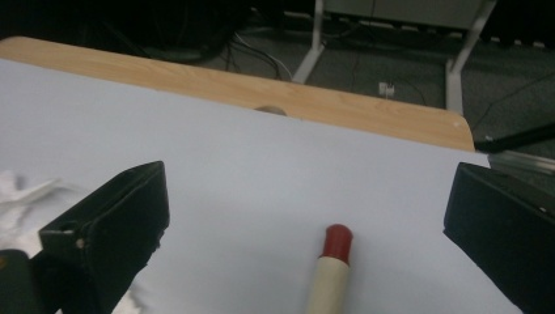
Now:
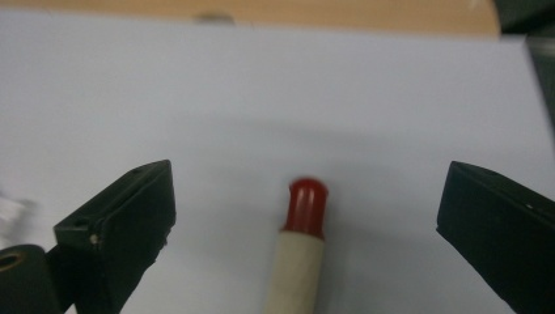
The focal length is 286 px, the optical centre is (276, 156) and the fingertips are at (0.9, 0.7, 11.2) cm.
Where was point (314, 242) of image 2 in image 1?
[343, 265]
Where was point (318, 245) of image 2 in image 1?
[346, 268]
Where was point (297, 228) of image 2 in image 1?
[332, 254]
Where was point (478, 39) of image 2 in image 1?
[459, 149]
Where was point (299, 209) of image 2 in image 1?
[333, 242]
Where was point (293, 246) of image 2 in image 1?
[329, 265]
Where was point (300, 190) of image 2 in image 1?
[334, 230]
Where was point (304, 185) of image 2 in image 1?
[337, 227]
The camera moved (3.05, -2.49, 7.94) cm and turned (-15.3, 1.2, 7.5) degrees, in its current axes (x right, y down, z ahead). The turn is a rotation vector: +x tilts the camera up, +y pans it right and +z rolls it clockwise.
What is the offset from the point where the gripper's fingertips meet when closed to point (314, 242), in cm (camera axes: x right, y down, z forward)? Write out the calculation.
In image 1: (343, 265)
Lens distortion: small
Corrected for the turn = (343, 265) rotated by (15.3, -1.2, -7.5) degrees = (341, 175)
Shift in y = 175 - 242 = -67 px
Pixels from centre = 175 - 156 = 19 px
Depth = (focal length × move down - pixels from centre × move ahead) / shift = (286 × (-2.49) - 19 × 7.94) / (-67) = (-712.14 - 150.86) / (-67) = -863 / (-67) = 12.9 cm
Right of the camera = (x - centre x) × depth / focal length = (314 - 276) × 12.9 / 286 = 1.7 cm
Down from the camera = (y - centre y) × depth / focal length = (242 - 156) × 12.9 / 286 = 3.9 cm
From the fingertips = (right, down, depth) - fingertips = (1.7, 3.9, 12.9) - (0.9, 0.7, 11.2) = (0.8, 3.2, 1.7) cm
Between the fingers? no
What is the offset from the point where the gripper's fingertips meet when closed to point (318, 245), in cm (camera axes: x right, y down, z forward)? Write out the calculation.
In image 1: (346, 268)
Lens distortion: small
Corrected for the turn = (346, 268) rotated by (15.3, -1.2, -7.5) degrees = (344, 178)
Shift in y = 178 - 245 = -67 px
Pixels from centre = 178 - 156 = 22 px
Depth = (focal length × move down - pixels from centre × move ahead) / shift = (286 × (-2.49) - 22 × 7.94) / (-67) = (-712.14 - 174.68) / (-67) = -886.82 / (-67) = 13.2 cm
Right of the camera = (x - centre x) × depth / focal length = (318 - 276) × 13.2 / 286 = 1.9 cm
Down from the camera = (y - centre y) × depth / focal length = (245 - 156) × 13.2 / 286 = 4.1 cm
From the fingertips = (right, down, depth) - fingertips = (1.9, 4.1, 13.2) - (0.9, 0.7, 11.2) = (1.0, 3.4, 2.0) cm
Between the fingers? no
